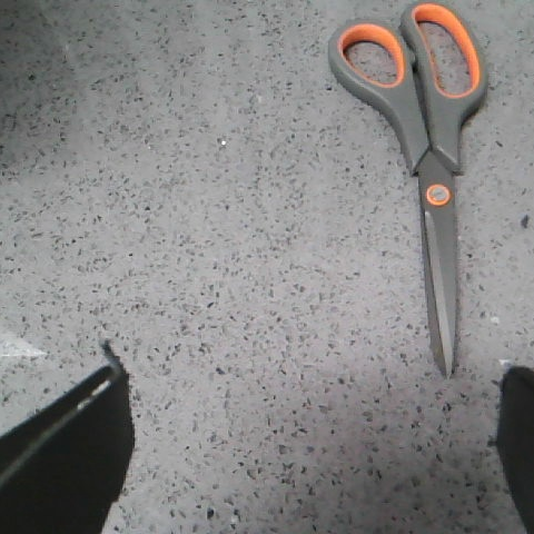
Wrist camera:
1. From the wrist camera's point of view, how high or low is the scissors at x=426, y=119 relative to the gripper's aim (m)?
0.04 m up
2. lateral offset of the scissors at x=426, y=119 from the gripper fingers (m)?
0.05 m right
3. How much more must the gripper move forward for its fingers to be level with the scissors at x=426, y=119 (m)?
~0.17 m
